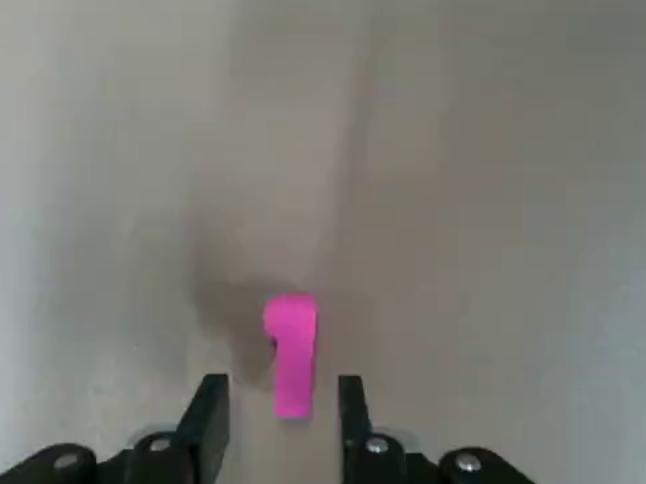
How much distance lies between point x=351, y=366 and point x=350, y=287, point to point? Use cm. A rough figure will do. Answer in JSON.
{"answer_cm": 3}
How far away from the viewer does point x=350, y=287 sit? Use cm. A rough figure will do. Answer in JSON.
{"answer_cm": 17}
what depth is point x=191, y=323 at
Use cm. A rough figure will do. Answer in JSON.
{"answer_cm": 17}
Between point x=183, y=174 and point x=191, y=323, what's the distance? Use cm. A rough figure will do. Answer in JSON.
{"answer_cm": 5}
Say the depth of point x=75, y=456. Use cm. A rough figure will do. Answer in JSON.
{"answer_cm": 10}
